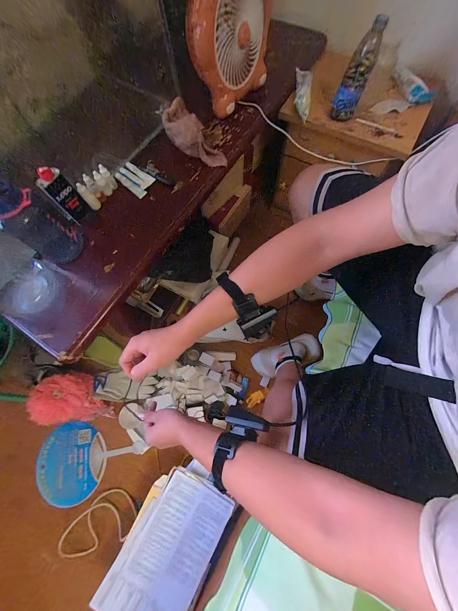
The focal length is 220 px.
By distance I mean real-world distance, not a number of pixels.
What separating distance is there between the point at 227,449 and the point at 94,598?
0.758m

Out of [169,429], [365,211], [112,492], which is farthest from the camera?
[112,492]

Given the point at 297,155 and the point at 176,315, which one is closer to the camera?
the point at 297,155

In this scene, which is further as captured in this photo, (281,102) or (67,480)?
(67,480)

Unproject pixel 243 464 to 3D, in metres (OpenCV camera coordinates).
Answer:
(0.020, 0.213, 0.292)

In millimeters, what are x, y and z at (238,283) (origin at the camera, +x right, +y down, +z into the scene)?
(14, -34, 335)

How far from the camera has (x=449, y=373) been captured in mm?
316

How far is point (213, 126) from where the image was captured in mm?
633

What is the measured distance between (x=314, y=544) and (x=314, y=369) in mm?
405

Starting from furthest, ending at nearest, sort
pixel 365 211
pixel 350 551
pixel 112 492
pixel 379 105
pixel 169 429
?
pixel 112 492
pixel 379 105
pixel 169 429
pixel 365 211
pixel 350 551

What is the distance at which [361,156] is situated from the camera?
0.671 m

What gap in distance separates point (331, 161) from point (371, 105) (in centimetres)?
17.7

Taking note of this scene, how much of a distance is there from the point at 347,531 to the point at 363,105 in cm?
95.0

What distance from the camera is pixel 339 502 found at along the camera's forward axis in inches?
8.63

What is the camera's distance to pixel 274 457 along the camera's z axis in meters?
0.286

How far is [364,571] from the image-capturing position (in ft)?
0.602

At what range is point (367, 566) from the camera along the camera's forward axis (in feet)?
0.596

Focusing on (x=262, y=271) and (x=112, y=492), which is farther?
(x=112, y=492)

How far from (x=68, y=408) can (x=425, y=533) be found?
2.828 feet

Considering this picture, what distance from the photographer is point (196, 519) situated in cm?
66.5

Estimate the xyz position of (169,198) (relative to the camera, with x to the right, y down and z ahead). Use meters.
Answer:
(-0.156, -0.281, 0.576)

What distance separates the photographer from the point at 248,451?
0.997 feet

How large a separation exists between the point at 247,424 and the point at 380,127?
88.6cm
